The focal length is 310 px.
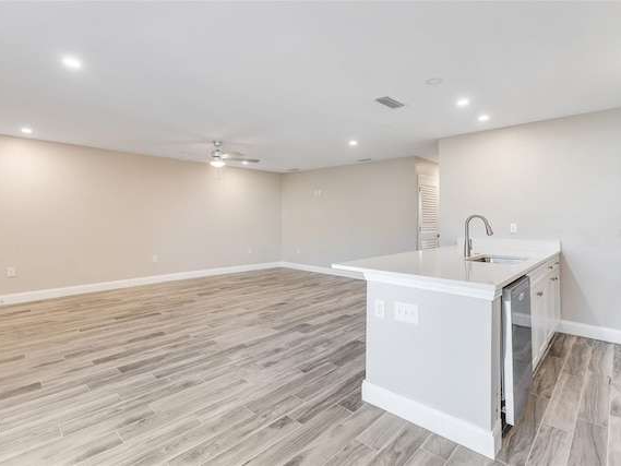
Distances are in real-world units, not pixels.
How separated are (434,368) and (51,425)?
2405mm

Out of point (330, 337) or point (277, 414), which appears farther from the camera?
point (330, 337)

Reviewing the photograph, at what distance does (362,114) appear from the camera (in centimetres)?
364

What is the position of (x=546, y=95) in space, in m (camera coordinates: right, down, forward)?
(2.26, -1.32, 3.02)

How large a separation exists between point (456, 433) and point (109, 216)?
19.9 feet

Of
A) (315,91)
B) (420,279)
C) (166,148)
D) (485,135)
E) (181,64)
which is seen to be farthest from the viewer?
(166,148)

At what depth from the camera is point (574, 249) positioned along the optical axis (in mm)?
3553

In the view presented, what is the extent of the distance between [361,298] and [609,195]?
3235mm

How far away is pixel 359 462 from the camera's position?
1.66 m

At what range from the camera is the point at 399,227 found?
6.19 meters

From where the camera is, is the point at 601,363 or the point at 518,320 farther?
the point at 601,363

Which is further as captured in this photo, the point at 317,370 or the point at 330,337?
the point at 330,337

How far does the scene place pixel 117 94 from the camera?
3.07 m

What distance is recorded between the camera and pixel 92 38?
84.1 inches

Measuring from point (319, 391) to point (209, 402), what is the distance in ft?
2.60

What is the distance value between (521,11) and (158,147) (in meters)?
5.24

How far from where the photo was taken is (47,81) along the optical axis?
2.79 meters

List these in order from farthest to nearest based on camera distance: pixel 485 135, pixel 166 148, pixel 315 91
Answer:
pixel 166 148 > pixel 485 135 > pixel 315 91

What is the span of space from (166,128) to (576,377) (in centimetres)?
513

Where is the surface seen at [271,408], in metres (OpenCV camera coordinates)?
(-0.27, 1.20, 2.14)

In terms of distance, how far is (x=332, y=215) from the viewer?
7337 mm

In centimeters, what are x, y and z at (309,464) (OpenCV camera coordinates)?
(-1, 121, 164)

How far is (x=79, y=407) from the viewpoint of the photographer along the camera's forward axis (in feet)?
7.06
